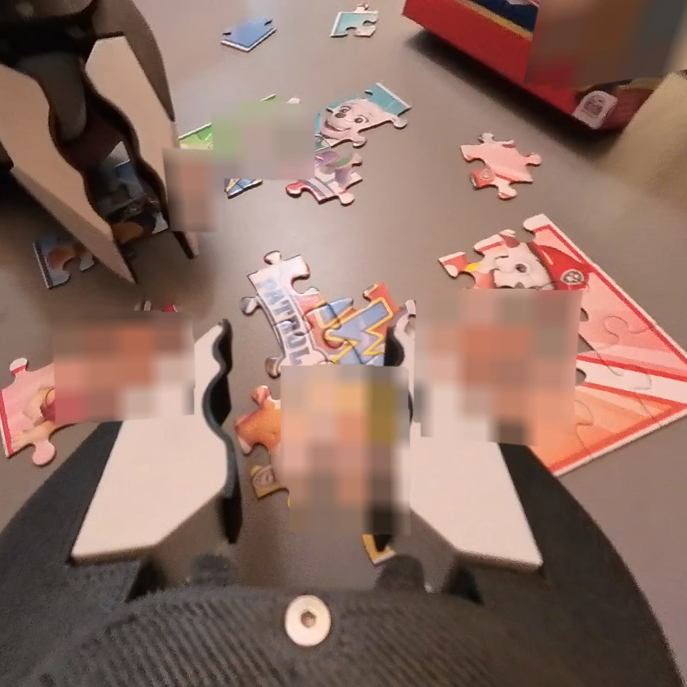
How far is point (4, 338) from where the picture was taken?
The depth is 192 mm.
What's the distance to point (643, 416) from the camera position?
171 mm, roughly.
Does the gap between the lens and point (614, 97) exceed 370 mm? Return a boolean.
false
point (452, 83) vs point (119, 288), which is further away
That would be point (452, 83).
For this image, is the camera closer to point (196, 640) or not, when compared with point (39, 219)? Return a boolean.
true
